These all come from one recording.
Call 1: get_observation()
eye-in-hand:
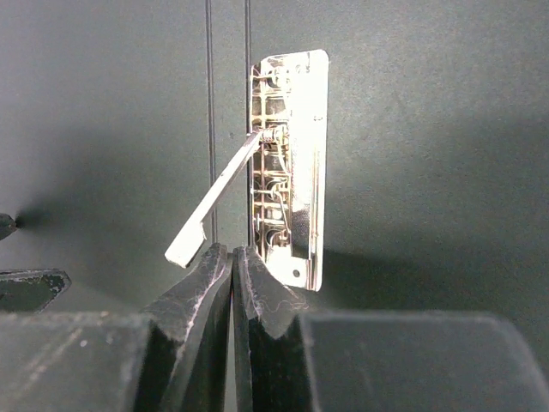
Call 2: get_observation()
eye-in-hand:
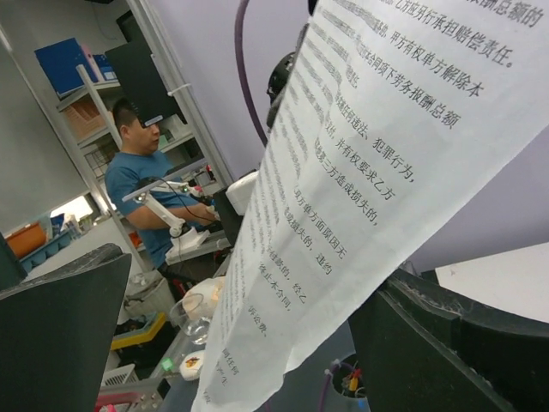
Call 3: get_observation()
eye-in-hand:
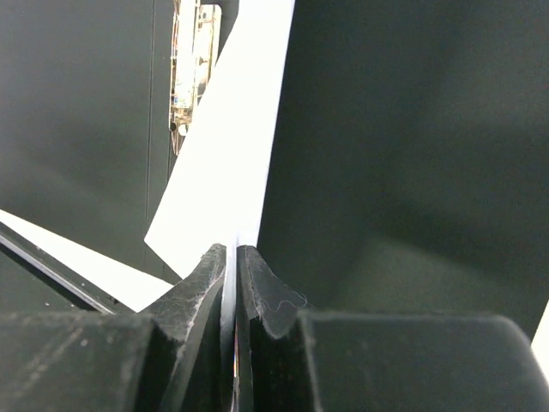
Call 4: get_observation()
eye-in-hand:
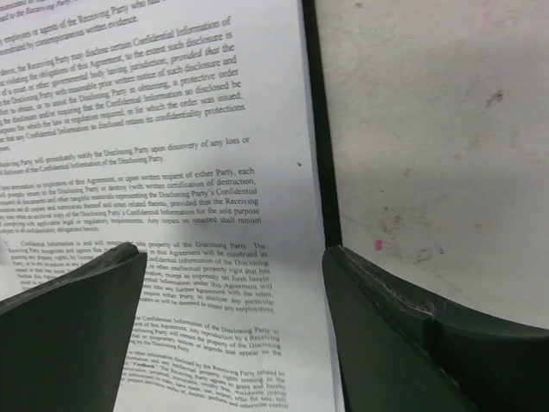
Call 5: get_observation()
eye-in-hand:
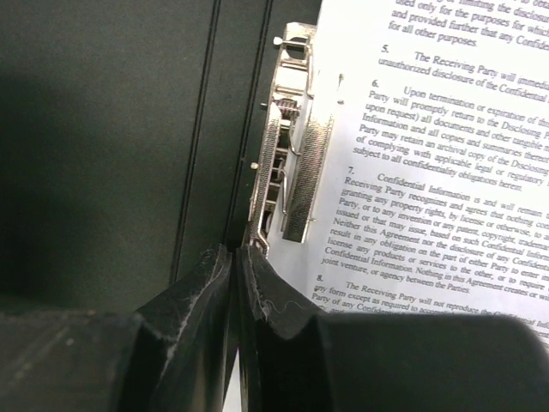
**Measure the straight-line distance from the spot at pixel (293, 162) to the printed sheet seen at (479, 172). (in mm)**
About 78 mm.

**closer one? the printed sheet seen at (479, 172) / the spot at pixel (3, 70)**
The spot at pixel (3, 70).

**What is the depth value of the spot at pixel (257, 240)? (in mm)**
About 153 mm.

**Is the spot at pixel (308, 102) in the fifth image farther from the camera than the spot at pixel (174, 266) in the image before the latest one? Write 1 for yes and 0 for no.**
0

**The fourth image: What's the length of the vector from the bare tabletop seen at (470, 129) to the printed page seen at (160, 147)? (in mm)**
About 131 mm.

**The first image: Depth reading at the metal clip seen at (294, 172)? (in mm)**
About 160 mm.

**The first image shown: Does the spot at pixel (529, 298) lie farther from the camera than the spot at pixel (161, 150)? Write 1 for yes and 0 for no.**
0

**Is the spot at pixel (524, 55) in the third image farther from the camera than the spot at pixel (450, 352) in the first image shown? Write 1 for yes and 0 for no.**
1

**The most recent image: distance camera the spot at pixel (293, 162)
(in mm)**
About 150 mm.

